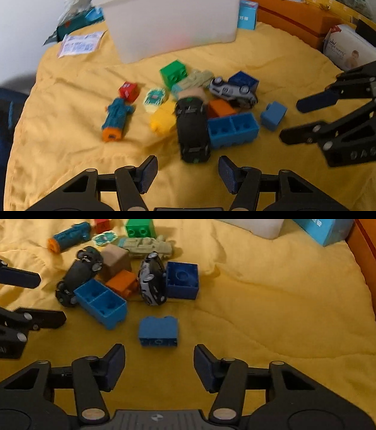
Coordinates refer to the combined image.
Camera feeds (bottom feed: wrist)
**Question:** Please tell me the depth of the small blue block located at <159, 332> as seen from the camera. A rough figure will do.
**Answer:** 18 centimeters.

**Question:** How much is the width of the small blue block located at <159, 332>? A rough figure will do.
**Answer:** Around 3 centimeters across.

